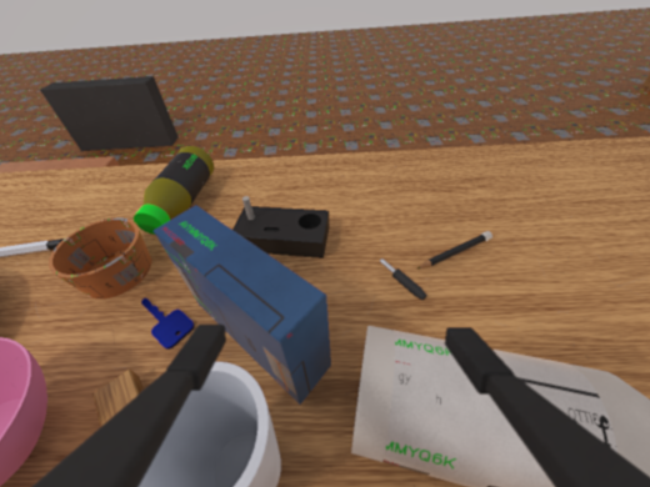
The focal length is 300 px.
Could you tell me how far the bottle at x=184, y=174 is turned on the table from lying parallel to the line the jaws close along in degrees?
84

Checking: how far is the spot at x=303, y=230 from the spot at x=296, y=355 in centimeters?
14.1

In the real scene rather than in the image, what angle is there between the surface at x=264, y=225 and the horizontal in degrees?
4

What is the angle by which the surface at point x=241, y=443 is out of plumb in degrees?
90

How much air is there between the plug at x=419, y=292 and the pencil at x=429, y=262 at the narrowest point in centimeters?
1.3

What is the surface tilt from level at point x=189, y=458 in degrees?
85

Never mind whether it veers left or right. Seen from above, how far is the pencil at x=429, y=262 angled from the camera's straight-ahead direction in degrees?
66

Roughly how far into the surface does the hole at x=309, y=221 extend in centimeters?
1.6

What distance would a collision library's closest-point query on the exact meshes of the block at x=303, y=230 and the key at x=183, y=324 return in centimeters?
7.3

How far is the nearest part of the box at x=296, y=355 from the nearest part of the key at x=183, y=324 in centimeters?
1.2

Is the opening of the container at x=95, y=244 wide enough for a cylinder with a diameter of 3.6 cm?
yes

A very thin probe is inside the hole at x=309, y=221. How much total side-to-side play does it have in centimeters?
2.3

